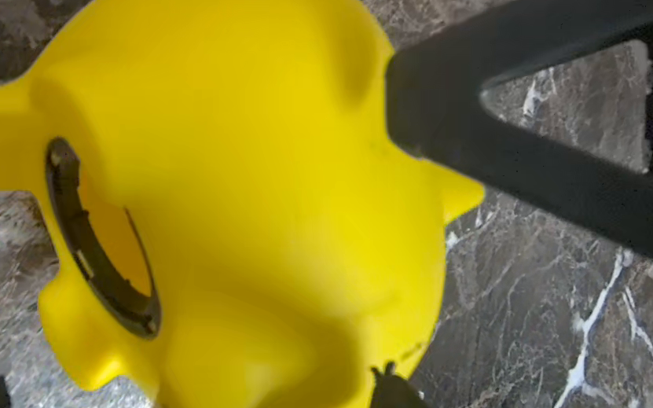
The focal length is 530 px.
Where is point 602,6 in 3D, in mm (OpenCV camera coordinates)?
(38, -27, 85)

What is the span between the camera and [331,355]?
0.108 meters

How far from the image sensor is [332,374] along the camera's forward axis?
0.362 ft

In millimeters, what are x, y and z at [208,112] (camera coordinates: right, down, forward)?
(-20, -15, 89)

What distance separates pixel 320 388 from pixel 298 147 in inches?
1.76

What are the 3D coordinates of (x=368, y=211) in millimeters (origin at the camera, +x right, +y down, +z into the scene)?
(7, 1, 104)

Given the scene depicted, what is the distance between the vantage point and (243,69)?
90 millimetres

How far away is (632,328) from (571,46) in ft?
1.202

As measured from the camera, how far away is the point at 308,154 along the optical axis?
9.6 centimetres

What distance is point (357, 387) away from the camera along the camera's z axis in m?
0.113

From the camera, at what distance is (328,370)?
110 mm

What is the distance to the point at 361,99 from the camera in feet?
0.333

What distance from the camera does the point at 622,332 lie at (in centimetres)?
40.1

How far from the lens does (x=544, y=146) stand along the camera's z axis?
9.1 centimetres

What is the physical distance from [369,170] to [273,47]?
0.028m
